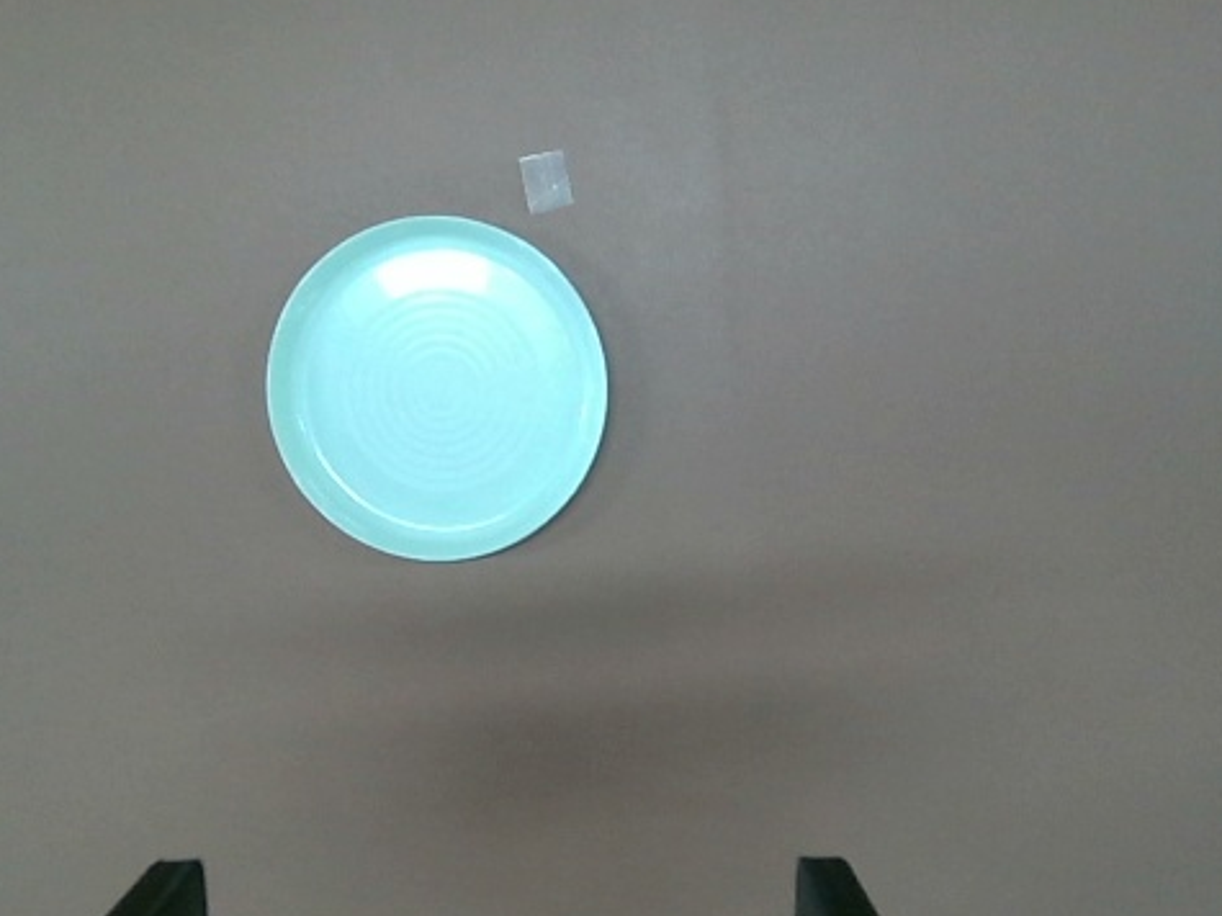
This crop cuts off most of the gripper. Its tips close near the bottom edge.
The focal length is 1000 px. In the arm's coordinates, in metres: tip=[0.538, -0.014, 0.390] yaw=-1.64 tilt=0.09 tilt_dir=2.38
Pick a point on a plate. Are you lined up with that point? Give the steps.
Plate: pixel (436, 364)
Spot straight below the gripper: (590, 504)
Error right in the picture ≈ -0.082 m
Error up in the picture ≈ 0.078 m
Picture right, in the arm's axes = (cos(yaw), sin(yaw)) = (cos(-1.64), sin(-1.64)) = (-0.069, -0.998)
Picture up, in the arm's axes = (-sin(yaw), cos(yaw)) = (0.998, -0.069)
Move = error right × picture right + error up × picture up = -0.082 × (-0.069, -0.998) + 0.078 × (0.998, -0.069) = (0.084, 0.076) m
Target = tip + move = (0.538, -0.014) + (0.084, 0.076) = (0.622, 0.062) m
Distance to move = √(0.084² + 0.076²) = 0.113 m
Lined up (within 0.02 m)? 0.113 ≥ 0.02, so no
